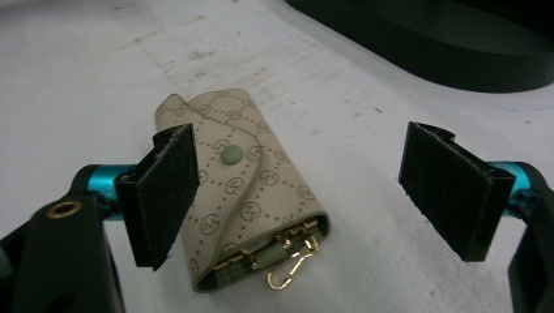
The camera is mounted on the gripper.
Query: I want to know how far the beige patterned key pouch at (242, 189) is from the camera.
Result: 11.6 centimetres or so.
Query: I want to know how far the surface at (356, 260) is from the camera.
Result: 12.5 centimetres or so.
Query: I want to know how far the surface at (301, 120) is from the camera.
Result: 18.5 centimetres or so.
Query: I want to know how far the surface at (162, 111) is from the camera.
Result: 15.6 centimetres or so.
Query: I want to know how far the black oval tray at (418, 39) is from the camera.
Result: 19.7 centimetres or so.
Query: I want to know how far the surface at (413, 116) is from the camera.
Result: 18.3 centimetres or so.
